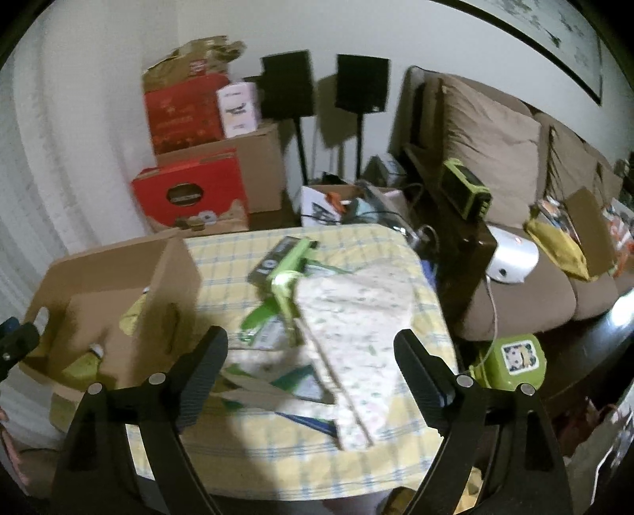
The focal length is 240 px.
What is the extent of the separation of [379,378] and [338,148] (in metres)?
1.028

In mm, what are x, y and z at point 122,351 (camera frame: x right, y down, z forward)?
(-270, 127, 254)

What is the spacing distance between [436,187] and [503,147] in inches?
17.22

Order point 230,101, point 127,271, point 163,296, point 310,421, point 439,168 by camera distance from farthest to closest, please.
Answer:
point 439,168
point 230,101
point 127,271
point 163,296
point 310,421

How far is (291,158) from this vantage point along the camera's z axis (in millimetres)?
1028

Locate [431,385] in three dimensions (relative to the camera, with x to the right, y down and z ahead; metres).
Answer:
(0.040, 0.041, 0.067)

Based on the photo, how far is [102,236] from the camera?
0.417 metres

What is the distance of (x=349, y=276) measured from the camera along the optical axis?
0.311 metres

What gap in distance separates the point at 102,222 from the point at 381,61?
0.964 m

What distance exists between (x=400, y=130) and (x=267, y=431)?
114.5 cm

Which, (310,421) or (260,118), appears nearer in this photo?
(310,421)

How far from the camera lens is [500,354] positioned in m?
0.509

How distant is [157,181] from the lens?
556 mm

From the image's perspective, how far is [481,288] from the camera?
519 mm

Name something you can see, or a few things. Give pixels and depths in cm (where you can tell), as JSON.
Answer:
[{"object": "white floral pouch", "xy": [357, 329], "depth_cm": 24.5}, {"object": "brown sofa", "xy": [515, 293], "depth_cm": 50.4}, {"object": "green round tin", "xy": [515, 357]}, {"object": "dark-and-green package", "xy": [281, 262], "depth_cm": 33.6}, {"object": "yellow checked tablecloth", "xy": [222, 254], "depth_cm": 38.8}]

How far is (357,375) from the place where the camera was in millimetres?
210

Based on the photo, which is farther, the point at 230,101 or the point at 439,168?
the point at 439,168

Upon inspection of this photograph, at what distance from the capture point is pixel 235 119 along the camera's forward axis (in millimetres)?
597
